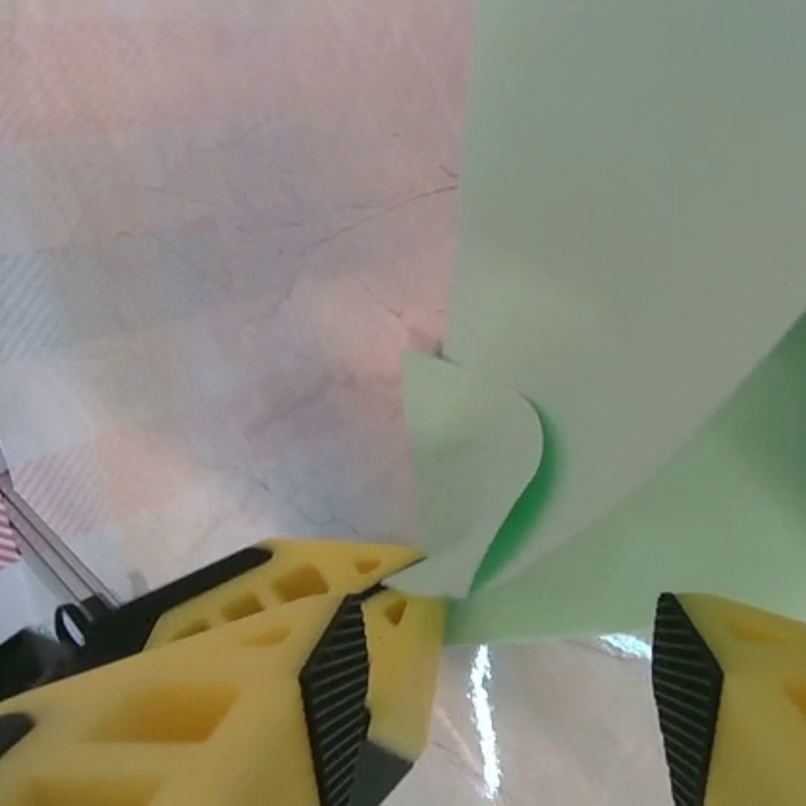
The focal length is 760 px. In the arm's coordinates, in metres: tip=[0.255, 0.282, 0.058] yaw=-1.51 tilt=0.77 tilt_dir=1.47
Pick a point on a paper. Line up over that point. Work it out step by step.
Paper: pixel (768, 511)
Going straight down, the gripper lands at: (710, 482)
Offset right in the image ≈ 0.010 m
Offset up in the image ≈ -0.001 m
Image right, in the arm's axes = (cos(yaw), sin(yaw)) = (cos(-1.51), sin(-1.51)) = (0.061, -0.998)
Image up, in the arm's axes = (-sin(yaw), cos(yaw)) = (0.998, 0.061)
Move = offset right × image right + offset up × image up = 0.010 × (0.061, -0.998) + (-0.001) × (0.998, 0.061) = (0.000, -0.010) m
New position = tip + move = (0.255, 0.282) + (0.000, -0.010) = (0.255, 0.272) m
Length of the move = √(0.000² + (-0.010)²) = 0.010 m
Lined up before the move (within 0.02 m)? 0.010 < 0.02, so yes
